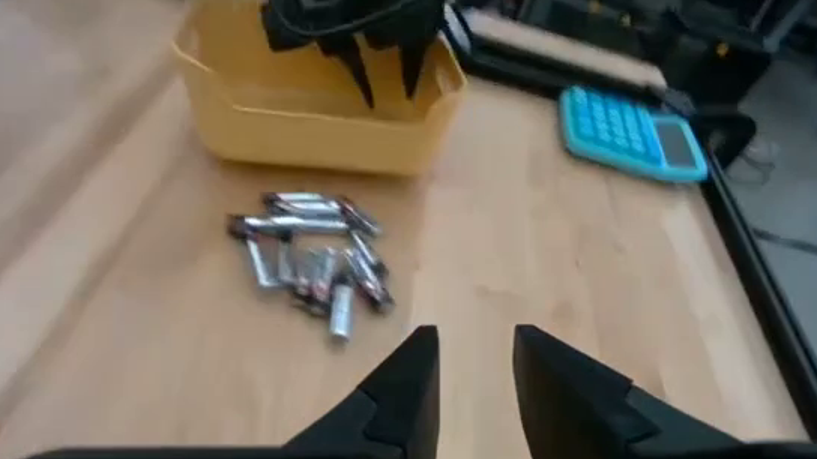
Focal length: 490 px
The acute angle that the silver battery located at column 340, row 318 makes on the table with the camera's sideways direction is 89 degrees.
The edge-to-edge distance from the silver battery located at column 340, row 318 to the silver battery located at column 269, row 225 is 38 millimeters.
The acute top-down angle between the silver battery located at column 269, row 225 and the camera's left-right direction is 15 degrees.
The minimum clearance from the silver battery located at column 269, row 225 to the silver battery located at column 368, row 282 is 17 millimeters.
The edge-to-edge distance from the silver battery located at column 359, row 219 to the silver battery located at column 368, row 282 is 23 millimeters.
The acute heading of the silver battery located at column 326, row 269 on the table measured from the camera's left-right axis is 87 degrees.
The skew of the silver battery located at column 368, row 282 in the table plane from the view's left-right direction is 53 degrees.
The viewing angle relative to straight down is 45 degrees.
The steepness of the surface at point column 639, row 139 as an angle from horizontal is 1 degree.
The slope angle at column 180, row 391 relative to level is 0 degrees.
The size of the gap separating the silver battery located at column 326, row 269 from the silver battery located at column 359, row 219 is 29 millimeters.
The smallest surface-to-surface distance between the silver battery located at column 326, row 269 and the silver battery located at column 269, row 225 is 16 millimeters.
